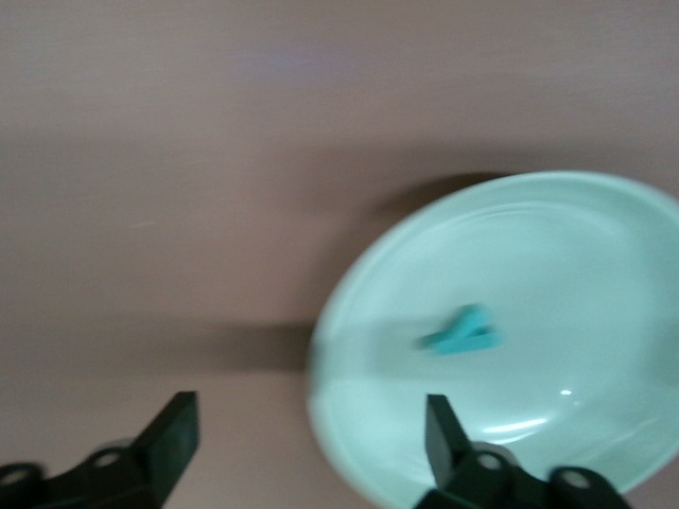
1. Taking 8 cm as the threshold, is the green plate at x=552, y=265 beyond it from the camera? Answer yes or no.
yes
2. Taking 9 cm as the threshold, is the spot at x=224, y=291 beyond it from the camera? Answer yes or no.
yes
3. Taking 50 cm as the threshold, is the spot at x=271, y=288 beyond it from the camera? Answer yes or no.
no
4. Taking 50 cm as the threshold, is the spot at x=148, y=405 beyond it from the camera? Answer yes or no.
no
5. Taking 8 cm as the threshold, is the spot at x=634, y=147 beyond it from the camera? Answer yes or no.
yes
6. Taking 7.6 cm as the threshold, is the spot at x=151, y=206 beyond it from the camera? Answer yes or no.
yes
